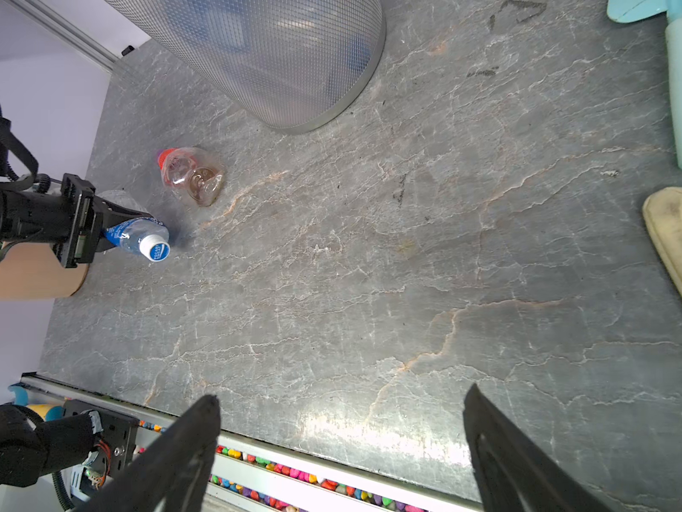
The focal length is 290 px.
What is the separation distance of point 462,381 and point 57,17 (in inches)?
41.74

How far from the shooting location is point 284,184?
37.6 centimetres

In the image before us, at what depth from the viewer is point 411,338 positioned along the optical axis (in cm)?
26.8

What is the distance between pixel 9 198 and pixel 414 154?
1.435 feet

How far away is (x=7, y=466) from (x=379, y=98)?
58.5 cm

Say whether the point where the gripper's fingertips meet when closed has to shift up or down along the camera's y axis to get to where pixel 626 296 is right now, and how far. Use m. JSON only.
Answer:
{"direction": "up", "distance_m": 0.021}

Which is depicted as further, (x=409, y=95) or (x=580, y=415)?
(x=409, y=95)

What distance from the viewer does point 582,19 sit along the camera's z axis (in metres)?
0.252

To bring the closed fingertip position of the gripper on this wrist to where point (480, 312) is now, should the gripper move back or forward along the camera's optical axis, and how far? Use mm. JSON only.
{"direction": "forward", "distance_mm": 150}

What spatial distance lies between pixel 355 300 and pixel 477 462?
0.707ft

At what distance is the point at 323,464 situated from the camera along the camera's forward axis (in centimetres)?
28.8

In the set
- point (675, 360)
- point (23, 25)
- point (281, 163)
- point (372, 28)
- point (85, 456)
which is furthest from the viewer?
point (23, 25)

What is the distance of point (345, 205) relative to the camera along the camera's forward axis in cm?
32.7

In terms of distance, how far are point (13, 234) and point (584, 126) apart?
57.8 cm

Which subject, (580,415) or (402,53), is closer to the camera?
(580,415)

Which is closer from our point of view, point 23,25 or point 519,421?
point 519,421

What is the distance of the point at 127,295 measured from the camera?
0.492m

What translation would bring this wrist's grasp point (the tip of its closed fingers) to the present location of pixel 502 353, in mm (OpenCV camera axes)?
(131, 25, 138)

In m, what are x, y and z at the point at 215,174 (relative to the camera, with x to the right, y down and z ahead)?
(-0.189, -0.116, 0.430)

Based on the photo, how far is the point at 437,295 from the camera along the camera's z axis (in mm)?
264

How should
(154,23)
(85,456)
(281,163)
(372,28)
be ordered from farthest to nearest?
(85,456) → (281,163) → (372,28) → (154,23)

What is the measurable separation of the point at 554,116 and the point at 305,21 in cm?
23.4

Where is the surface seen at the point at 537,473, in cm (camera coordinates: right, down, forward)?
(4.1, 4.3, 6.1)

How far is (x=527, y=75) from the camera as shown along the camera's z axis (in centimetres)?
26.4

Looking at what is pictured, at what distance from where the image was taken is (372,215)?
1.014ft

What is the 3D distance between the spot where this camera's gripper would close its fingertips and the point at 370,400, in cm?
19.8

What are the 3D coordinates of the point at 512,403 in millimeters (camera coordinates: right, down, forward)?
(132, 106, 225)
